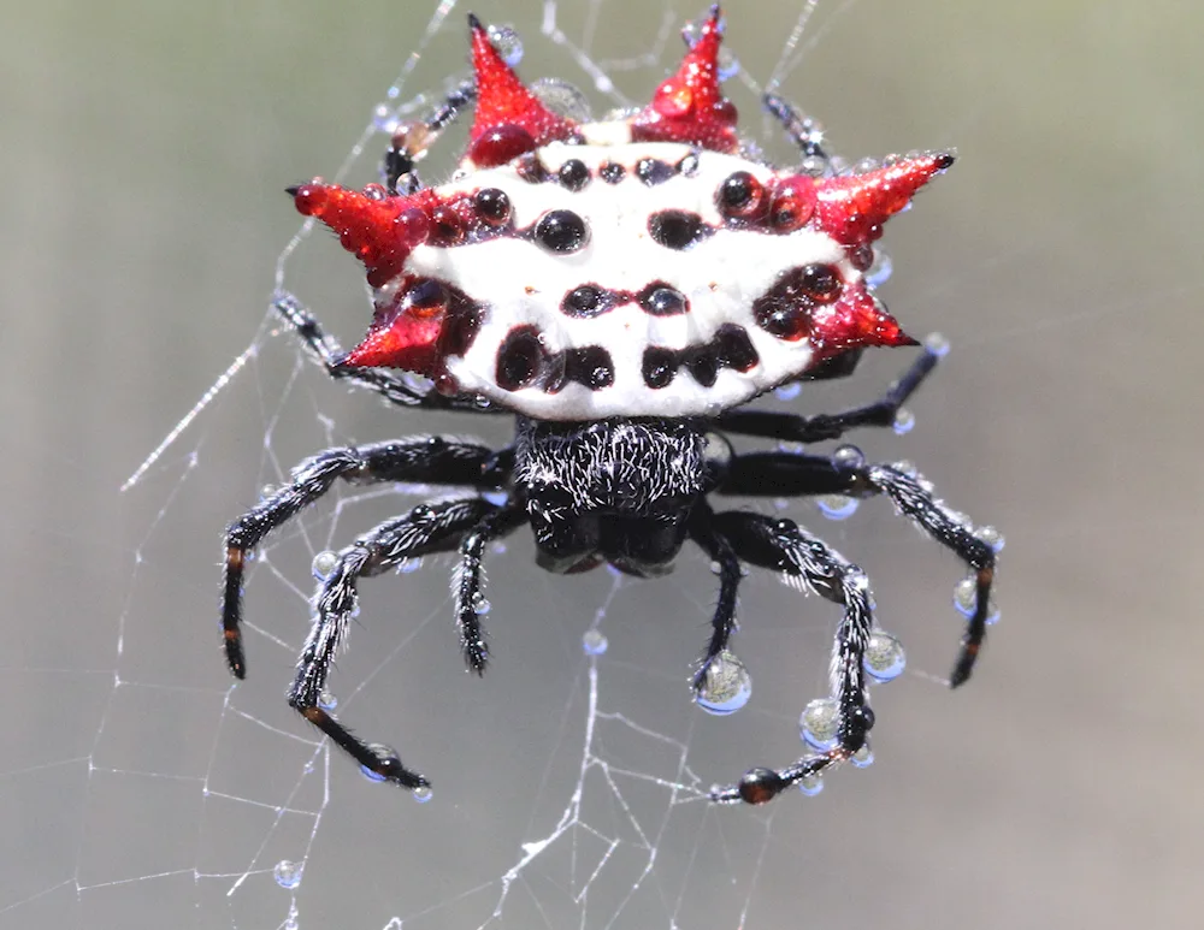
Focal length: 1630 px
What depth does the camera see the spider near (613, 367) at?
25 mm
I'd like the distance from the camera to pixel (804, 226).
25 mm
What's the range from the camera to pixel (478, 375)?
25 mm
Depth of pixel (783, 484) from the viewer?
28 mm
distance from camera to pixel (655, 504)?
26 mm
